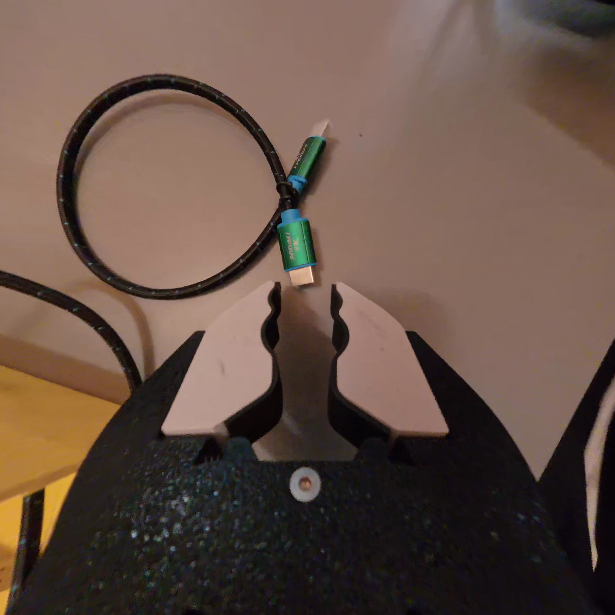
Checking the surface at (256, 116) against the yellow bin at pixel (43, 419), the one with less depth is the yellow bin at pixel (43, 419).
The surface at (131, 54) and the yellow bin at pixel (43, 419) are 0.215 meters apart.
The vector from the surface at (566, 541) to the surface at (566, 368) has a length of 0.137 meters.
